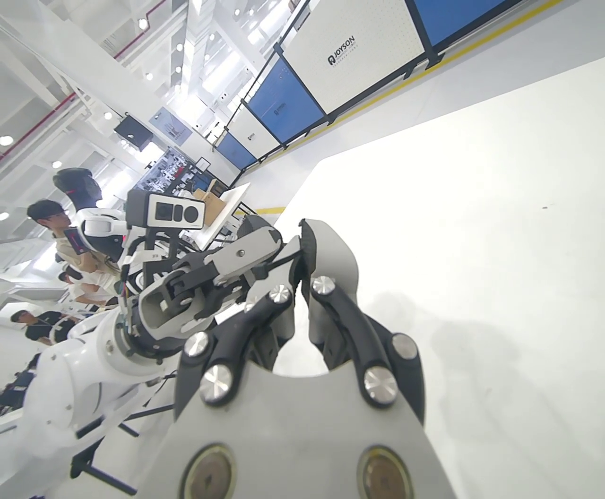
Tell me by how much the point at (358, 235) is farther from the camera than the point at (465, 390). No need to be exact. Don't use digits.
twenty centimetres

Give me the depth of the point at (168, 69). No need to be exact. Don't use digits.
four hundred forty-three centimetres

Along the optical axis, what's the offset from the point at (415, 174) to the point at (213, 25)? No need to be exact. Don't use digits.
three hundred sixty-seven centimetres

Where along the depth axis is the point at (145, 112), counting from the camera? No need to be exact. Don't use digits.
four hundred twenty-six centimetres

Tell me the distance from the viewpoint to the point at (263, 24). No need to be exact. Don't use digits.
four hundred five centimetres

